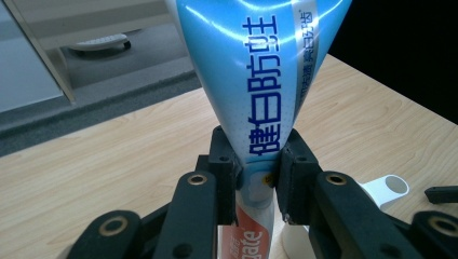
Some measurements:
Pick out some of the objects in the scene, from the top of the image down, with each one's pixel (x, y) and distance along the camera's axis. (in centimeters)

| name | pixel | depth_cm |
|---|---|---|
| black plastic part | [221, 162] | 9.7 |
| black plastic part | [299, 168] | 9.5 |
| white cup | [386, 190] | 22.0 |
| black plastic part | [189, 228] | 6.6 |
| black plastic part | [360, 230] | 6.5 |
| black plastic part | [116, 233] | 6.8 |
| black plastic part | [434, 234] | 6.7 |

